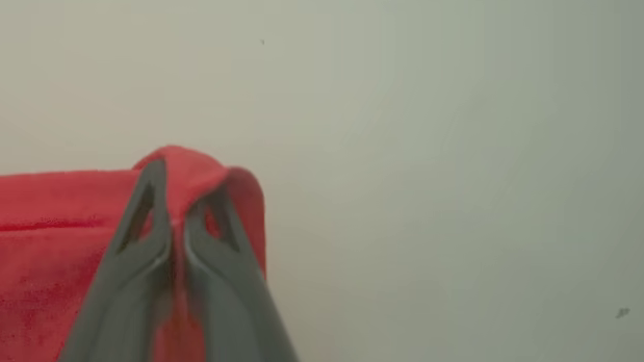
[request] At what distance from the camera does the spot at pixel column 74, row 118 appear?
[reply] 0.242 m.
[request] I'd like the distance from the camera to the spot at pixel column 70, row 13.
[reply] 0.238 m.
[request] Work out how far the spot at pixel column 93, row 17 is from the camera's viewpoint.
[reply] 0.237 m.
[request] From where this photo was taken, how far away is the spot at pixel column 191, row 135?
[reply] 0.246 m.
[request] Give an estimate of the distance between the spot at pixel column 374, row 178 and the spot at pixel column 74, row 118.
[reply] 0.153 m.
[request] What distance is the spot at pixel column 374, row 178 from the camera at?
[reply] 0.256 m.
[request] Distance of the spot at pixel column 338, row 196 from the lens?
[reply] 0.257 m.
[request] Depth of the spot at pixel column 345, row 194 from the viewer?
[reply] 0.257 m.
